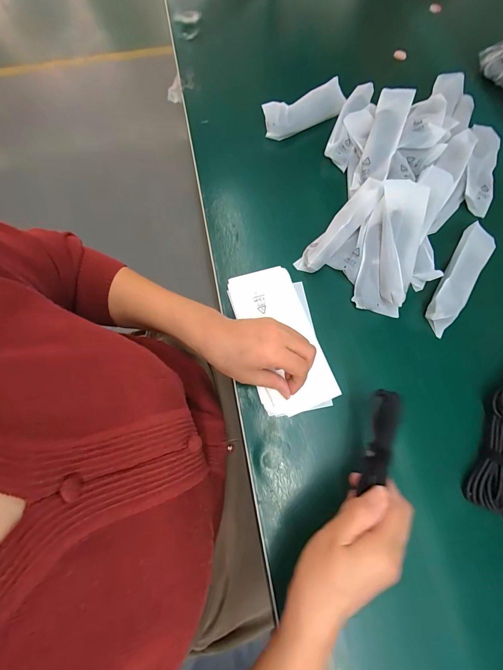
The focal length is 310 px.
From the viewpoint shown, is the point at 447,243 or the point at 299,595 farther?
the point at 447,243

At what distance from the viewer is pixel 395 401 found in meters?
0.29

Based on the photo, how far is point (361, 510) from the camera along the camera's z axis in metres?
0.26

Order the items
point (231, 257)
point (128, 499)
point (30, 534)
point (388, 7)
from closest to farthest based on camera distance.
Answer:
point (30, 534) → point (128, 499) → point (231, 257) → point (388, 7)

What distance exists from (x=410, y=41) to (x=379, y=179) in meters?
0.92

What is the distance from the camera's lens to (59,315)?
0.24 metres

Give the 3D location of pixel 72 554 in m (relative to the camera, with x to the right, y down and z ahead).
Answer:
(-0.091, 0.111, 0.181)

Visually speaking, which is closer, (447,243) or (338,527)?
(338,527)

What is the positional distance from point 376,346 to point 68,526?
36.2 cm

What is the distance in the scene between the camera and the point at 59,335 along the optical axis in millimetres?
218

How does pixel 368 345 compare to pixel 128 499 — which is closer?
pixel 128 499

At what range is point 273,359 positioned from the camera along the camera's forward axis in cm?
31.4

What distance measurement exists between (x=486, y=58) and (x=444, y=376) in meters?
0.56

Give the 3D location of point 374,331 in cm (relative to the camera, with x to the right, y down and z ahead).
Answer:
(17.1, -0.7, 41.0)

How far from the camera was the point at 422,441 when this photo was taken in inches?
15.51

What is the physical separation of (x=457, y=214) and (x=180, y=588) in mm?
531

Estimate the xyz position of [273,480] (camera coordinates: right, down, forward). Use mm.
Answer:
(26, 154, 353)

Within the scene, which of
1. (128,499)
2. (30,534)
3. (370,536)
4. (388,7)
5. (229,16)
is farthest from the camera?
(388,7)

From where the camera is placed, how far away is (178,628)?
8.15 inches

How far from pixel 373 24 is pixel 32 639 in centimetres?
130.9

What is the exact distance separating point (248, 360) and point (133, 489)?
0.477 feet

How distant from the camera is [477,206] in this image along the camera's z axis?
40.4 cm

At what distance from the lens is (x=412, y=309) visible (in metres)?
0.40
